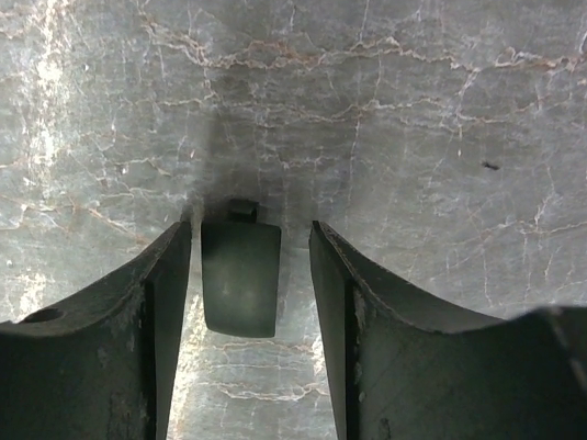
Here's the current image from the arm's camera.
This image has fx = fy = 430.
Q: Find the true width of the small dark battery cover. [inches]
A: 1.1 inches
